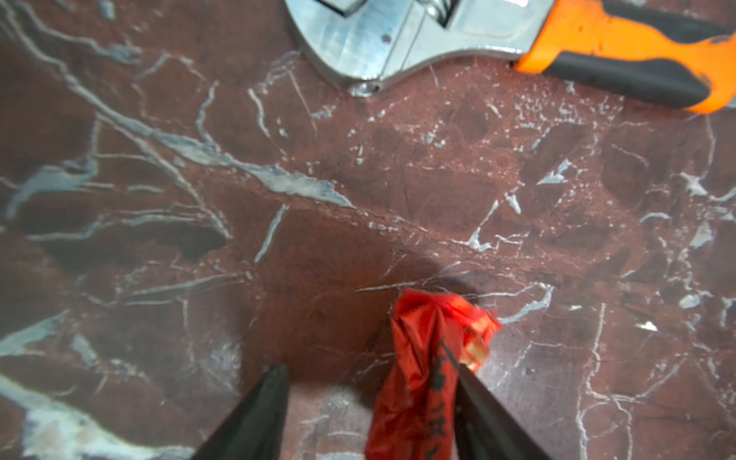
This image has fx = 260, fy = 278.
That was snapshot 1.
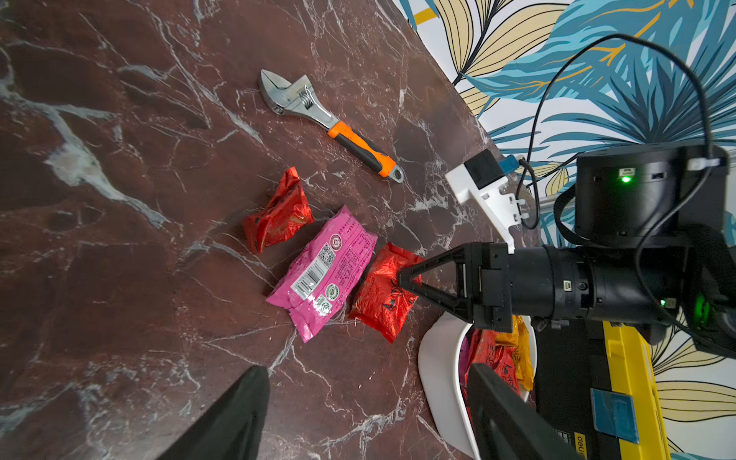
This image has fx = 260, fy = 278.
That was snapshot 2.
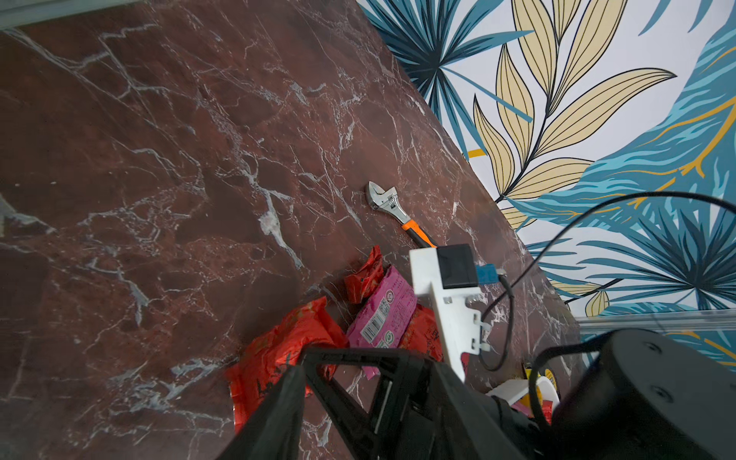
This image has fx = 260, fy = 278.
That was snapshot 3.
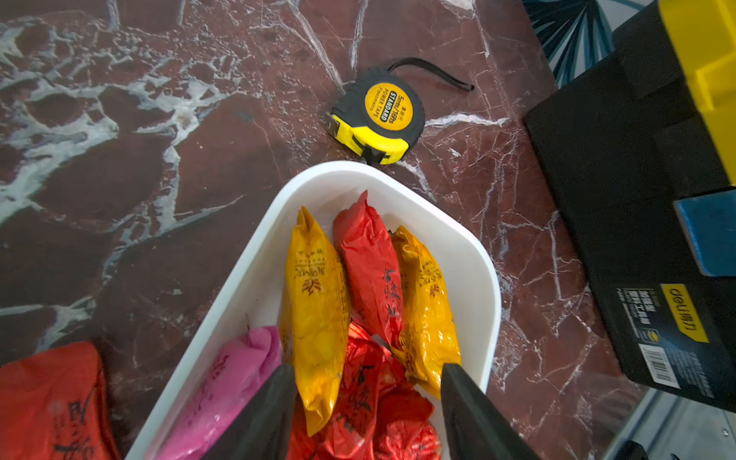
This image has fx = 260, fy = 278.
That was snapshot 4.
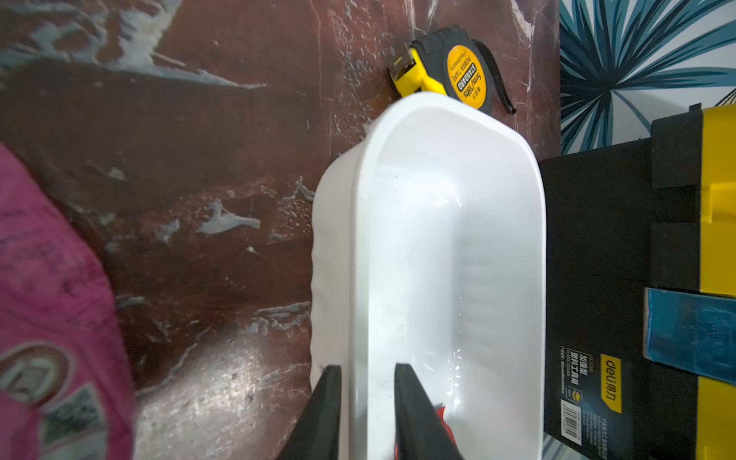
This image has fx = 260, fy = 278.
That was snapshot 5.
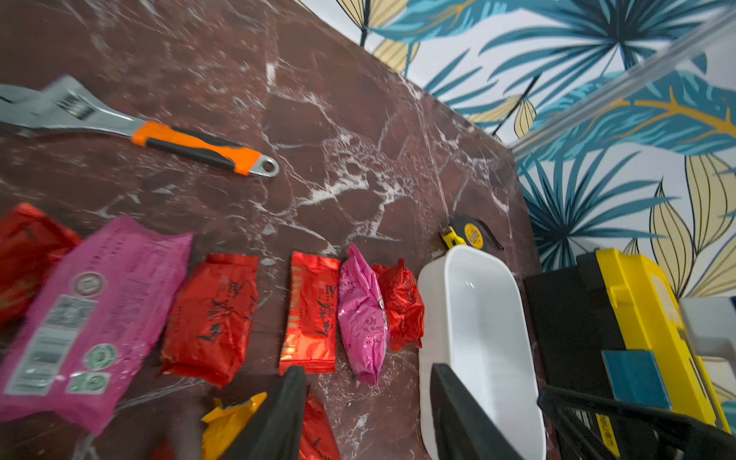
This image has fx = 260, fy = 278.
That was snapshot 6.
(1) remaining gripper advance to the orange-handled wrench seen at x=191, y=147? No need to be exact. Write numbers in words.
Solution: One hundred eighty-three millimetres.
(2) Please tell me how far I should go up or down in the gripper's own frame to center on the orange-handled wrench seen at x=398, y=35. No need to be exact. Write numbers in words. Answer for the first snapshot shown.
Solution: Up by one hundred two millimetres.
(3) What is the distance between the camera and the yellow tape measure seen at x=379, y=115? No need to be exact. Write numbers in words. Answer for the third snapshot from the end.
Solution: Two hundred seven millimetres.
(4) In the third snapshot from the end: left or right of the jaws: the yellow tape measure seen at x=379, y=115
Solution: Right.
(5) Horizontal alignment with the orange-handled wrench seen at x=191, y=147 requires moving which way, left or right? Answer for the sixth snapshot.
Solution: Left.
